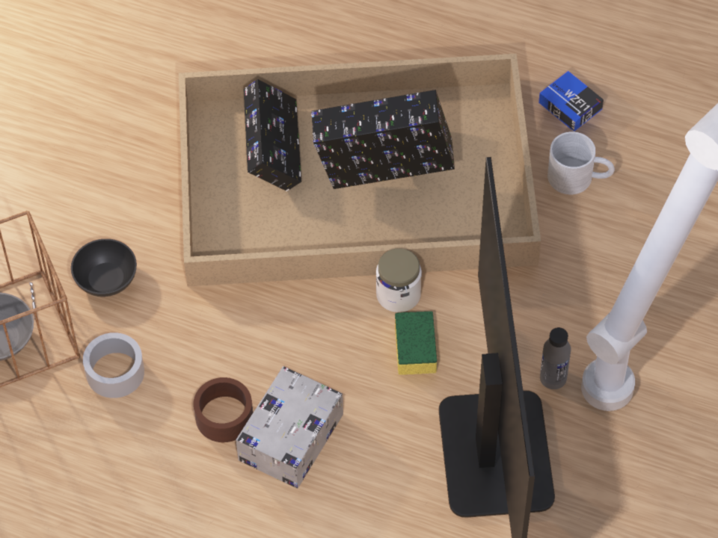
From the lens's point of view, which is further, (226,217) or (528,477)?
(226,217)

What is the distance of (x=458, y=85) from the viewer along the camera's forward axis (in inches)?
157.55

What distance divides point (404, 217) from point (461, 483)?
0.526 metres

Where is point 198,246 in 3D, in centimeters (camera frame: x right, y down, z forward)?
(-27.6, -3.9, 382.4)

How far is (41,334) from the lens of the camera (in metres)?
3.604

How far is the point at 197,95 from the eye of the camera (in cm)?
397.5

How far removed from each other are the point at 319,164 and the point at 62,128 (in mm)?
467

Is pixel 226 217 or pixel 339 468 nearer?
pixel 339 468

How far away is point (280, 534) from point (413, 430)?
284 millimetres

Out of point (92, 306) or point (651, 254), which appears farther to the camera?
point (92, 306)

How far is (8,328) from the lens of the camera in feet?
12.262

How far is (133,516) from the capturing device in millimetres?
3552

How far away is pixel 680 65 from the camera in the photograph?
4029 mm

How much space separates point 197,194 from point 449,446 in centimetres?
66.0

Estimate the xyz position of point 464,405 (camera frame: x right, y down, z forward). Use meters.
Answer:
(0.172, 0.224, 3.644)

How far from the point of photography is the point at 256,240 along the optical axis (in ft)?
12.565

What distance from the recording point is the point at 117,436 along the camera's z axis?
3.630 m

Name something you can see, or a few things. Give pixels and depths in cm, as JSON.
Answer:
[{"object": "mug", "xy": [574, 163], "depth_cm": 391.0}, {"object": "box", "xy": [289, 427], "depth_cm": 355.4}]
